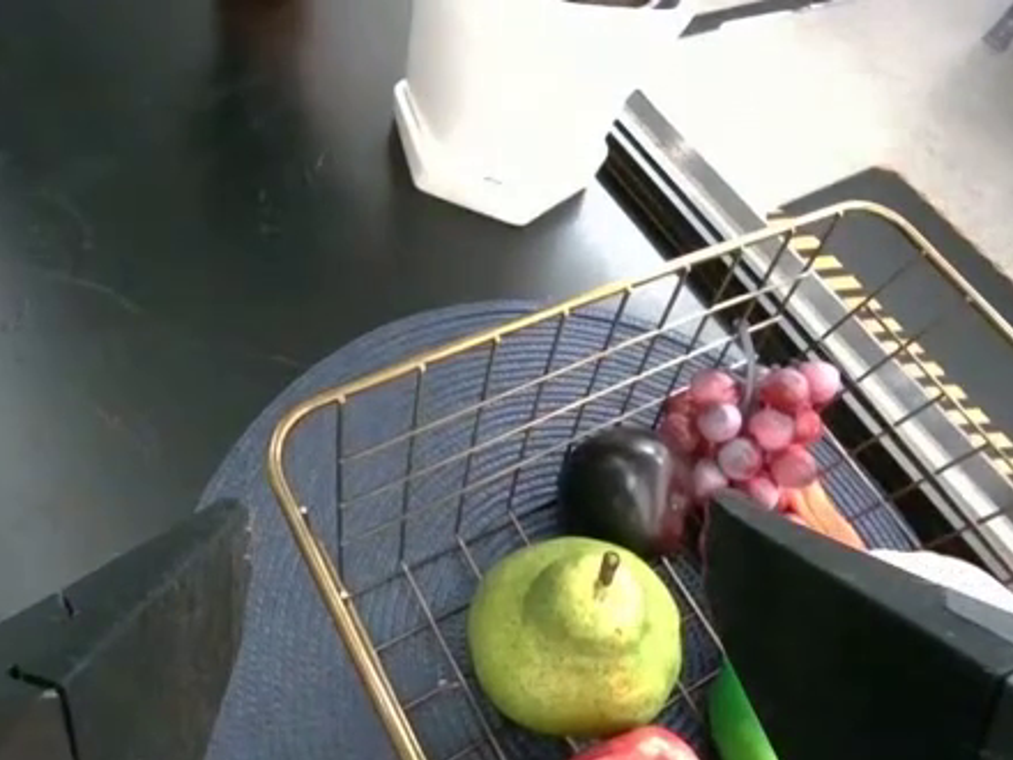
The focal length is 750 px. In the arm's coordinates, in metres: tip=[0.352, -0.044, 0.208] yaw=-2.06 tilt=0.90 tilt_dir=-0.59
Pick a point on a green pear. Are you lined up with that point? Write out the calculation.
Green pear: pixel (579, 634)
Spot straight below the gripper: (376, 728)
Error right in the image ≈ 0.059 m
Error up in the image ≈ 0.020 m
Image right, in the arm's axes = (cos(yaw), sin(yaw)) = (cos(-2.06), sin(-2.06)) = (-0.470, -0.883)
Image up, in the arm's axes = (-sin(yaw), cos(yaw)) = (0.883, -0.470)
Move = error right * image right + error up * image up = 0.059 * (-0.470, -0.883) + 0.020 * (0.883, -0.470) = (-0.010, -0.061) m
New position = tip + move = (0.352, -0.044) + (-0.010, -0.061) = (0.342, -0.105) m
Length of the move = sqrt((-0.010)^2 + (-0.061)^2) = 0.062 m
Lined up (within 0.02 m)? 0.062 >= 0.02, so no
